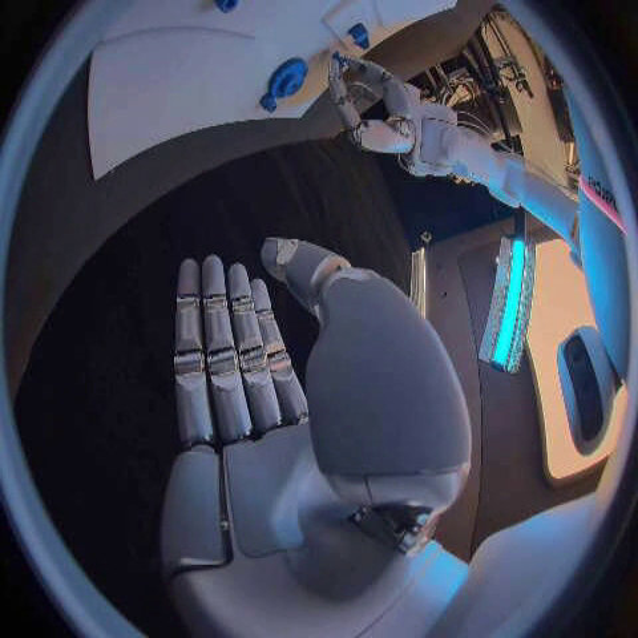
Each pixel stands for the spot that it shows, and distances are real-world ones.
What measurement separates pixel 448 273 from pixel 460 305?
0.481 m

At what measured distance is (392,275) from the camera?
1844 millimetres

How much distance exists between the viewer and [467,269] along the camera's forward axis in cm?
190.5

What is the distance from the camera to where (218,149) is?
0.217m

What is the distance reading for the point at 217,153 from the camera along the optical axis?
0.734 feet

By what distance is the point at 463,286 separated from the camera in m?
1.860

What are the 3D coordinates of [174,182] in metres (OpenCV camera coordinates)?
(-0.212, -0.161, 0.191)

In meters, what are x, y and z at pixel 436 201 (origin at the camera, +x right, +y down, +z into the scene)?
(1.834, -1.396, 2.142)

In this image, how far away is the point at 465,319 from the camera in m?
1.684

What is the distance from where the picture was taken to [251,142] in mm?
276

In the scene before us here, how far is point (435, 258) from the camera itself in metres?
2.353

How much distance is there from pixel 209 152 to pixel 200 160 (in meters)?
0.018

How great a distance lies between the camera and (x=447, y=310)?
1903mm

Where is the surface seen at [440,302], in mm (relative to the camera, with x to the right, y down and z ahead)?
(1637, -146, 2012)
